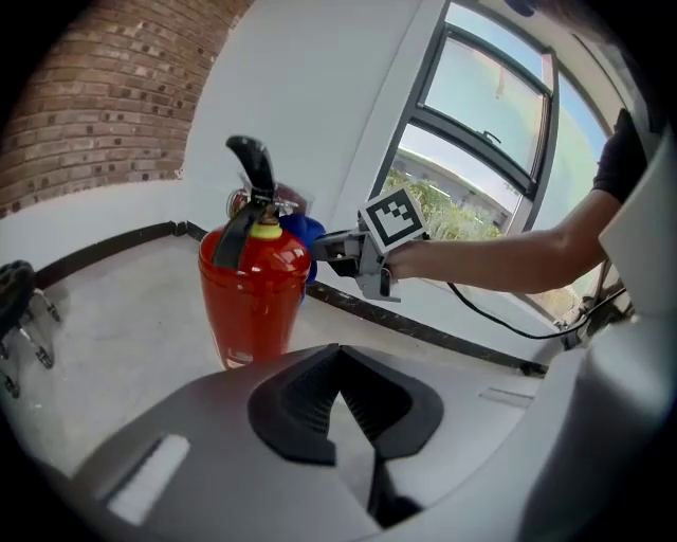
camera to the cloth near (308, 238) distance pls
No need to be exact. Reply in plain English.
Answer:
The camera is 233 mm from the cloth near (308, 238).
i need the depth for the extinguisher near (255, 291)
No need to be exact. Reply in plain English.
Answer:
Close to 133 mm.
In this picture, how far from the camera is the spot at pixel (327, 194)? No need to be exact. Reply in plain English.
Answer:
Roughly 582 mm from the viewpoint.
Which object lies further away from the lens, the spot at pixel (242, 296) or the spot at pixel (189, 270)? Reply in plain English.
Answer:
The spot at pixel (189, 270), I'd say.
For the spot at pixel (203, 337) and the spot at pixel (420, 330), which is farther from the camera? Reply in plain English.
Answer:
The spot at pixel (420, 330) is more distant.
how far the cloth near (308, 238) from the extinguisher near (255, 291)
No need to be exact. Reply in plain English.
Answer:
About 123 mm, straight-line.
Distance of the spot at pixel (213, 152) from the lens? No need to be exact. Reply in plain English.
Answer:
It's 601 mm away.
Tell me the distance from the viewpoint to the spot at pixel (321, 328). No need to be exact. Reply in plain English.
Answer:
Looks like 608 mm.
